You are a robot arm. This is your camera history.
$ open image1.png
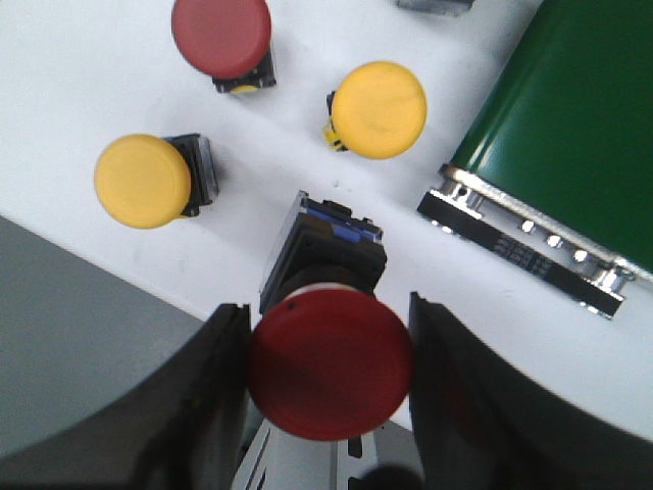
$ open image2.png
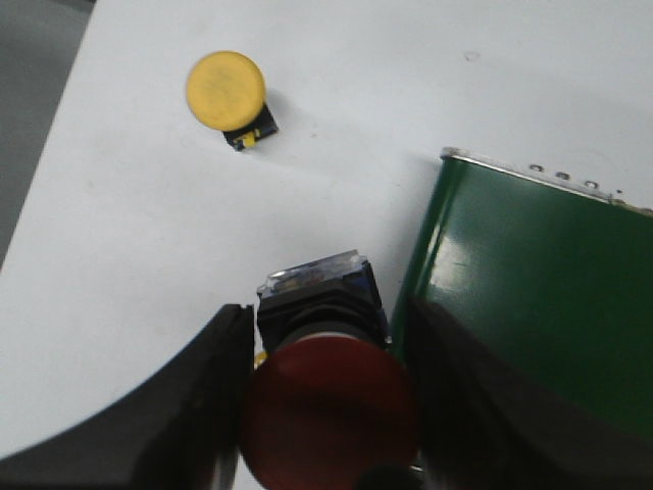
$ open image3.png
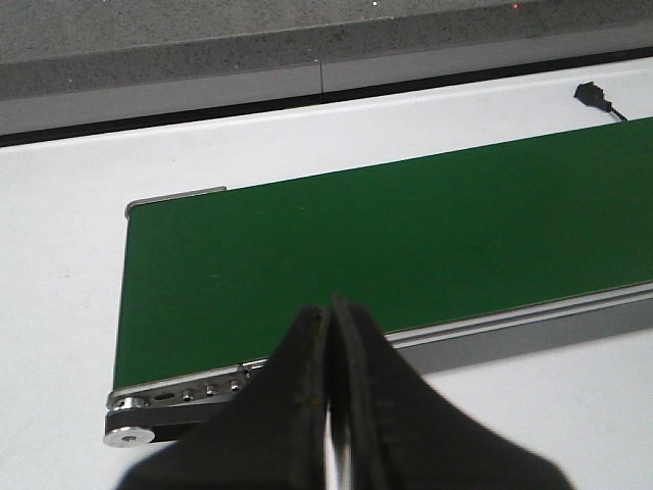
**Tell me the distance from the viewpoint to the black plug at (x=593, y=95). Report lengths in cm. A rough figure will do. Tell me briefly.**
Roughly 54cm.

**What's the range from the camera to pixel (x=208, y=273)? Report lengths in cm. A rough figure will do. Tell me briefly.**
It's roughly 35cm from the lens.

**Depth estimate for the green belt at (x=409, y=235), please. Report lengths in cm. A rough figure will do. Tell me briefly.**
Looks like 36cm.

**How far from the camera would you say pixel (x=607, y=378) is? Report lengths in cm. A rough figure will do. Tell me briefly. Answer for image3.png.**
Looks like 36cm.

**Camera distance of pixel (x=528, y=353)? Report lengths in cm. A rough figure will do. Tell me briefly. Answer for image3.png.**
It's about 37cm away.

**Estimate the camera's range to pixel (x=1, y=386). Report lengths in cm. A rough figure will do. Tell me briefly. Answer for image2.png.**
Estimated at 32cm.

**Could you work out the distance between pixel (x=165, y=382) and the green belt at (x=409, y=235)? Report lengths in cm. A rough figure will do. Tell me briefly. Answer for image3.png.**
approx 19cm

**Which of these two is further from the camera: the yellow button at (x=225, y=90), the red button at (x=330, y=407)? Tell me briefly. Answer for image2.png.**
Looks like the yellow button.

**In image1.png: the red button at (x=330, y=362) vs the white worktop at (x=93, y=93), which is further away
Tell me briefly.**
The white worktop is the more distant one.

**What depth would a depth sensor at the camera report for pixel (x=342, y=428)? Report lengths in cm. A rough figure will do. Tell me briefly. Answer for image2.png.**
That's 10cm.

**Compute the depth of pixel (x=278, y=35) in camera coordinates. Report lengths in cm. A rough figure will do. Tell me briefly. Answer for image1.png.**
Approximately 27cm.

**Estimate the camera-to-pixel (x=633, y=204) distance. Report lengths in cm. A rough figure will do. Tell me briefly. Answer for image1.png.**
I'd estimate 21cm.

